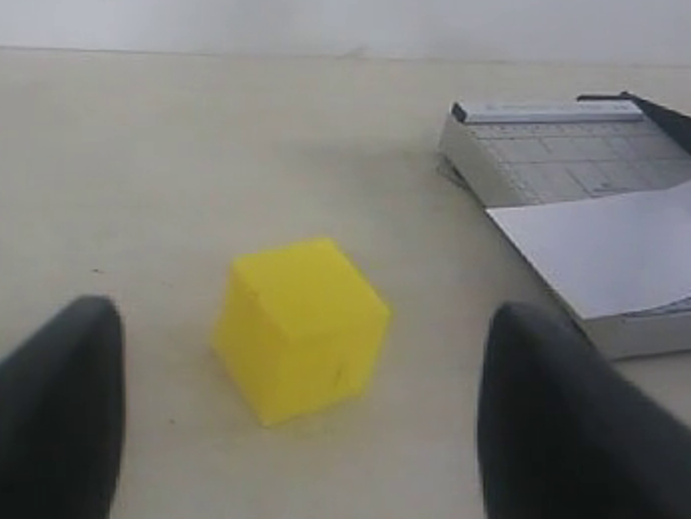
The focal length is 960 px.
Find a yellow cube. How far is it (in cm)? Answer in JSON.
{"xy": [302, 324], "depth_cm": 45.7}
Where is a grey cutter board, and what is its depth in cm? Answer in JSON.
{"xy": [524, 154], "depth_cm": 68.0}
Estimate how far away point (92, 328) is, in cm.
10.4
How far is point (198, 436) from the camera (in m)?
0.467
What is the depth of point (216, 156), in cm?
66.9
